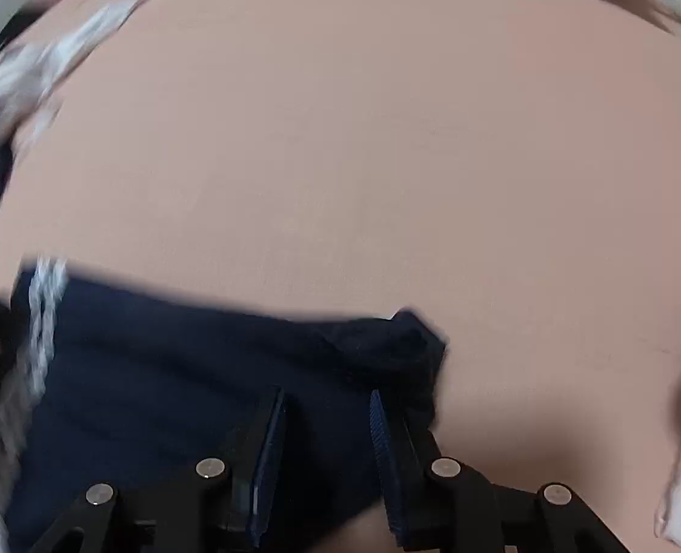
How far does the camera sit from the spot at column 595, row 328 in centimetres? Just the number.
12.9
If I'm looking through this camera, how far away is the spot at column 424, row 115 in centimetres? Just the number.
18.8
Measure the straight-line distance from the spot at column 174, row 182 to the spot at column 424, row 115. Use centimetres. Just the number.
14.1
dist the spot at column 174, row 209 to the spot at column 523, row 53 in centimetres? Just the number.
25.6
What is the Euclidean distance between the spot at column 201, row 80 and the spot at column 595, row 328 in centimetres? Just the number.
28.4
Estimate the camera's range to the spot at column 201, row 80. Use centimetres. Just the number.
23.3
Is the spot at column 523, row 53 or the spot at column 174, row 209 the nearer one?
spot at column 174, row 209
